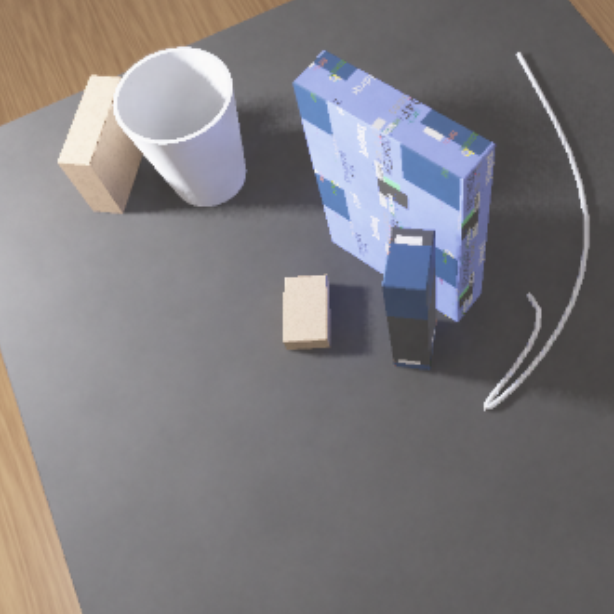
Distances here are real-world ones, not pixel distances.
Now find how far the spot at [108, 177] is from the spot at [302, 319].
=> 20.0 centimetres
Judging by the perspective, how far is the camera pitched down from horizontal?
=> 62 deg
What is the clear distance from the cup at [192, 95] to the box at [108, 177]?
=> 2.5 centimetres
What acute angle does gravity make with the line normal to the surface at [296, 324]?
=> 0 deg
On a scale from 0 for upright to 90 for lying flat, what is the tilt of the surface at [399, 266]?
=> 90 deg
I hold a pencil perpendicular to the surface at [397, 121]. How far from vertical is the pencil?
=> 0 deg
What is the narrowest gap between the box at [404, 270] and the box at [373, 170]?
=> 0.7 centimetres
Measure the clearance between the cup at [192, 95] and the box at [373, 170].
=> 8.3 centimetres
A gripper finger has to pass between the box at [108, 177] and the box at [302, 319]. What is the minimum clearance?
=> 16.3 centimetres
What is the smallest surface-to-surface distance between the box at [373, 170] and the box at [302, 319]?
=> 3.1 centimetres
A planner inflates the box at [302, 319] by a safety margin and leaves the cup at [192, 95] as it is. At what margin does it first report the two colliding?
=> 9.8 centimetres
